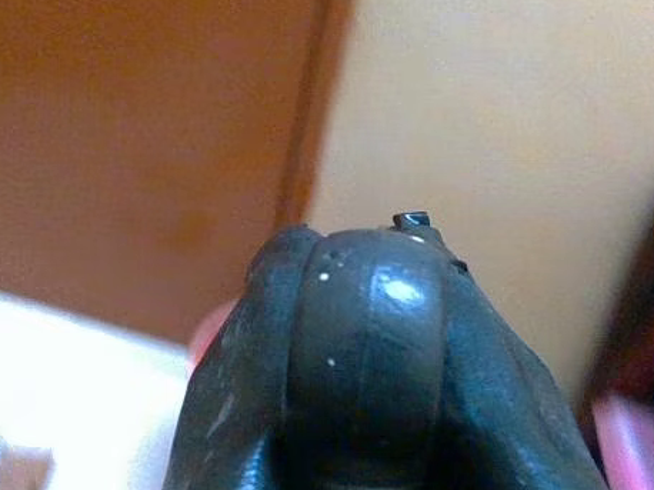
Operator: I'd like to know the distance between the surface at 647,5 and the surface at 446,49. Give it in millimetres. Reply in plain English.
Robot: I'd say 198mm.
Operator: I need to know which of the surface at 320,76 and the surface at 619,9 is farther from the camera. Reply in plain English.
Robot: Probably the surface at 320,76.
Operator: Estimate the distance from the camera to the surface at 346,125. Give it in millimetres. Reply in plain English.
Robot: About 721mm.
